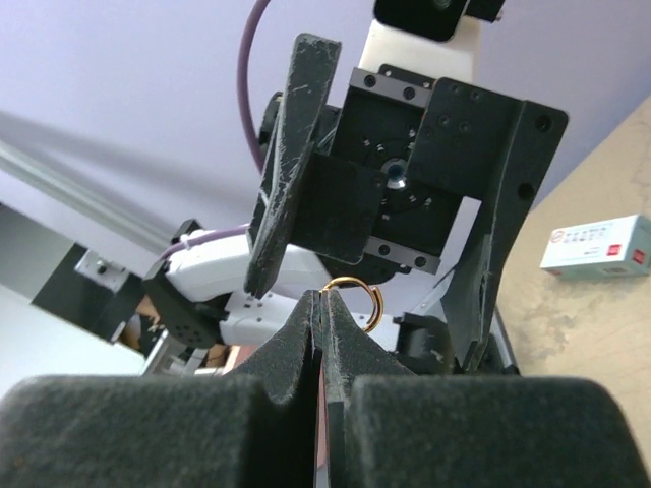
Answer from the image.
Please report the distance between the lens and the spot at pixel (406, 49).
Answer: about 21.9 centimeters
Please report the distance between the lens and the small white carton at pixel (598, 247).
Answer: about 45.9 centimeters
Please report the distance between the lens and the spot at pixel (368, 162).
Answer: about 22.9 centimeters
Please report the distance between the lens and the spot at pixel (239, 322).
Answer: about 49.6 centimeters
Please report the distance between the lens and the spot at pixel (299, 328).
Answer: about 10.4 centimeters
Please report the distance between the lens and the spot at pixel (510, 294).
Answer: about 60.9 centimeters
